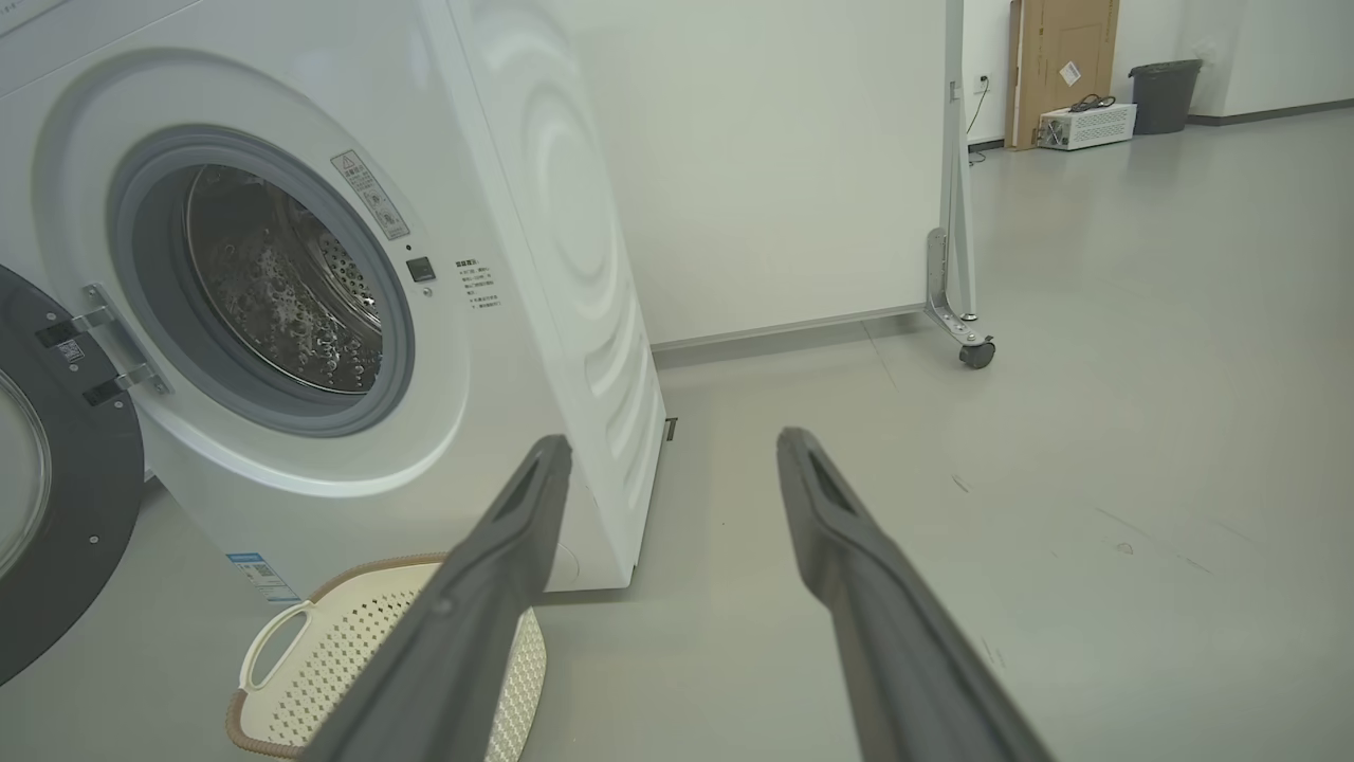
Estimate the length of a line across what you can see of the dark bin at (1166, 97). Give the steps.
True span ≈ 27.6 cm
Endpoints: (1132, 100), (1192, 95)
Span in pixels = √((1192 − 1132)² + (100 − 95)²) = 60 px
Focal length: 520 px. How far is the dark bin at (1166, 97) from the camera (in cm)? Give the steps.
Distance from the camera = focal length × true span ÷ span in pixels = 520 × 27.6 ÷ 60 = 239.2 cm
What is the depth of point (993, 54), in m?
2.240
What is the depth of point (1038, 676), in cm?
47.6
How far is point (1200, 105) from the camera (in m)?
2.336
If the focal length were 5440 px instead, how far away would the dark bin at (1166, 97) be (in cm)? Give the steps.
Distance from the camera = focal length × true span ÷ span in pixels = 5440 × 27.6 ÷ 60 = 2502.4 cm
